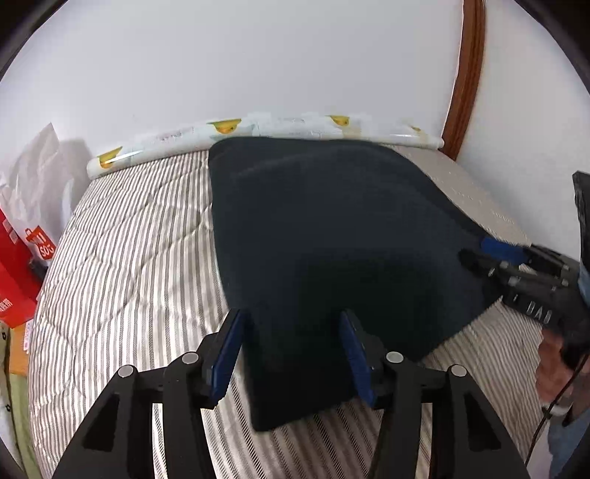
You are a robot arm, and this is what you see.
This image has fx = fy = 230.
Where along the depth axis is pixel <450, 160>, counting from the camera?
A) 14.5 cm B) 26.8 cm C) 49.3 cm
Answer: C
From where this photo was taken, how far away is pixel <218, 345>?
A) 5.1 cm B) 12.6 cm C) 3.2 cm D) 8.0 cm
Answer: D
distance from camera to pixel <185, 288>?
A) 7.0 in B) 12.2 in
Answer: A
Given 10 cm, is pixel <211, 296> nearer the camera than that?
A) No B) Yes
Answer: A
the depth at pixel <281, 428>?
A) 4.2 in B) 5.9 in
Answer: A
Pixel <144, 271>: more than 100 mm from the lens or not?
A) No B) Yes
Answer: B
